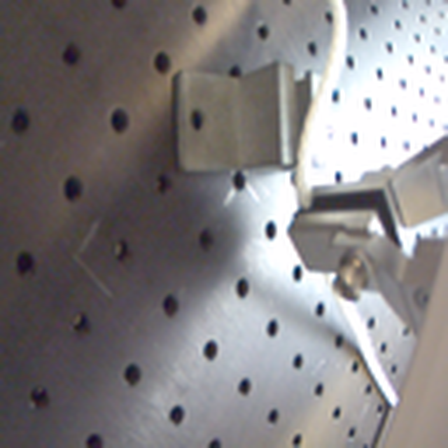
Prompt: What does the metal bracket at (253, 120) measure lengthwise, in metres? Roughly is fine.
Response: 0.05 meters

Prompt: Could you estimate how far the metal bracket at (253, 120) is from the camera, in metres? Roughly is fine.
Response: 0.14 meters

